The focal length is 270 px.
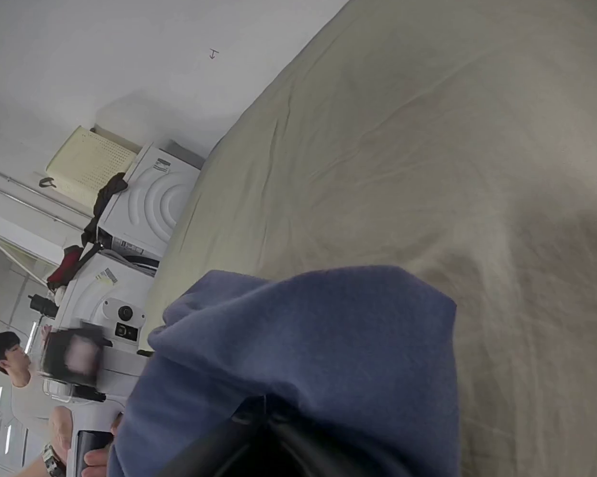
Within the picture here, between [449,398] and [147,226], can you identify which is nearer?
[449,398]

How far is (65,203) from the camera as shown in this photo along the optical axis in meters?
1.547

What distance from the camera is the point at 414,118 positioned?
15.5 cm

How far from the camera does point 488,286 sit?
81 millimetres

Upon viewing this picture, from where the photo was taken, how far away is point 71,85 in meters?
1.009

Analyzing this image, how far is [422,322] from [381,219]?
0.074 m

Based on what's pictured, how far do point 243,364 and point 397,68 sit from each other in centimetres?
24.8

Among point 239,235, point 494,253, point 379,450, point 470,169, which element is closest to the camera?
point 379,450

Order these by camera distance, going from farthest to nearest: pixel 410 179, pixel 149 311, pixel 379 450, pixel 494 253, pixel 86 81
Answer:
pixel 86 81 → pixel 149 311 → pixel 410 179 → pixel 494 253 → pixel 379 450

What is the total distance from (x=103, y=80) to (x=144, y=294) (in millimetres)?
1139

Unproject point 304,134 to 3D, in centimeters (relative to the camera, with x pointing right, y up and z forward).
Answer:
(0.8, 11.9, 29.8)

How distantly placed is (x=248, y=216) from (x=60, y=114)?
1871 millimetres

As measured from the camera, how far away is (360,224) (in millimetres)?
153

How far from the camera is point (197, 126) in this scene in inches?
50.90

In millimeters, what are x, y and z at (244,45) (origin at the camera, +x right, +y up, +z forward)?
(-180, 766, 892)

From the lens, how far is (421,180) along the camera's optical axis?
0.428 feet

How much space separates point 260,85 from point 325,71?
2.674 ft

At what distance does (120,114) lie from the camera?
1.227 meters

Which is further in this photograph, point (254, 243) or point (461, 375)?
point (254, 243)

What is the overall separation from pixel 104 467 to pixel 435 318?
289 mm

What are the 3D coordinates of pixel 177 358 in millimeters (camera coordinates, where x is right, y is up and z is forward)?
(-55, -54, 107)

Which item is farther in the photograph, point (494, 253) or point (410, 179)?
point (410, 179)

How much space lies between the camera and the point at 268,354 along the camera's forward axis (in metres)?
0.088
